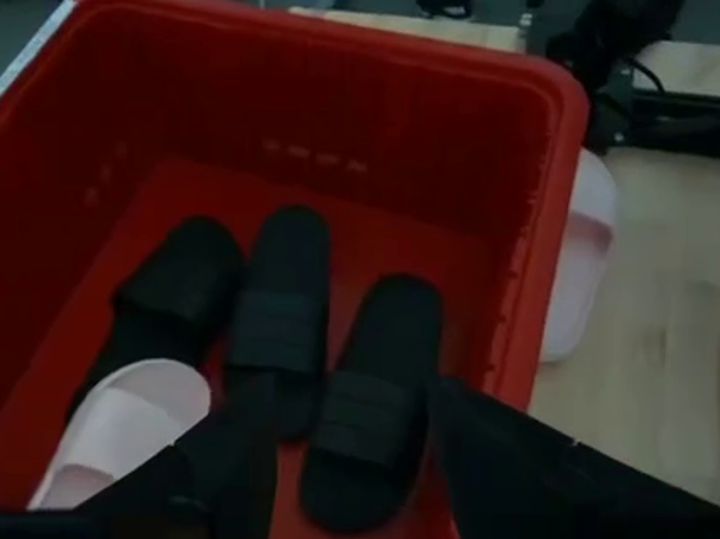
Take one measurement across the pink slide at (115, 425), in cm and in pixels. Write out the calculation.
Real span ≈ 14.6 cm
Opposite edges: (44, 476), (195, 370)
Apparent span = √((195 - 44)² + (476 - 370)²) = 184 px
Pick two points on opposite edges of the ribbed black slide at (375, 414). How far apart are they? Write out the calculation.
Real span ≈ 23.4 cm
Opposite edges: (344, 530), (413, 278)
Apparent span = √((413 - 344)² + (530 - 278)²) = 261 px
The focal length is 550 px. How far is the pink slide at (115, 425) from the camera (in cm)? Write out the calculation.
Depth = focal length · real span / apparent span = 550 · 14.6 / 184 = 43.6 cm
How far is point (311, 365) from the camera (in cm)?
45.9
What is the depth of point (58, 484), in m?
0.376
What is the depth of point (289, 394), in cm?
46.1
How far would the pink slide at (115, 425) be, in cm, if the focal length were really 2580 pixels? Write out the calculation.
Depth = focal length · real span / apparent span = 2580 · 14.6 / 184 = 204.7 cm
